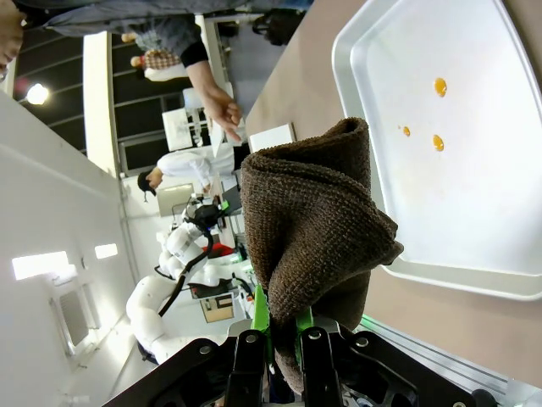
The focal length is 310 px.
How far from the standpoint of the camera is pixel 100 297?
335.3 cm

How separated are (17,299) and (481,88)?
2603 mm

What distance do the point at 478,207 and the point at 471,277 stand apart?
0.076 m

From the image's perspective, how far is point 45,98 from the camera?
3731 millimetres

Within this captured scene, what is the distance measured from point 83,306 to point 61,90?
439.1 centimetres

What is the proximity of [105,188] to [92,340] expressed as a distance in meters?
2.907

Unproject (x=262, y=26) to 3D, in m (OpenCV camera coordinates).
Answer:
(-0.067, -1.510, 2.257)

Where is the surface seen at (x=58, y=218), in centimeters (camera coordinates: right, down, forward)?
(-225.3, 9.7, 272.7)

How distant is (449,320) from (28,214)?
2948mm

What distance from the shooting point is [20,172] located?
6.763ft

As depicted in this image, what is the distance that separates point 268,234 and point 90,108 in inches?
250.01

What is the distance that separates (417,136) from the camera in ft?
1.109

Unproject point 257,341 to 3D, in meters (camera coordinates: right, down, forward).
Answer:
(-0.005, 0.047, 0.103)

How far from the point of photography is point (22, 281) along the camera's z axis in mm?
1778

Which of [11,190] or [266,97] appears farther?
[11,190]

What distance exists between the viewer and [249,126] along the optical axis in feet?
3.669

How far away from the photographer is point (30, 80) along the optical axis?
4355 mm

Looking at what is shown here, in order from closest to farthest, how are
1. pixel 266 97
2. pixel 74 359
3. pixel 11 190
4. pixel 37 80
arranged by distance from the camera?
pixel 266 97, pixel 11 190, pixel 74 359, pixel 37 80

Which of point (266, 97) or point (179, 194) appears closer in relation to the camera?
point (266, 97)

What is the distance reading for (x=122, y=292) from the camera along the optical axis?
4.299 m

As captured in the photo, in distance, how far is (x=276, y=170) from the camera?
0.378 feet

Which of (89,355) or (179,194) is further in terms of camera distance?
(179,194)

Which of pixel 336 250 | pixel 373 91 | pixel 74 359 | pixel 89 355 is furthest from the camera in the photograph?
pixel 89 355
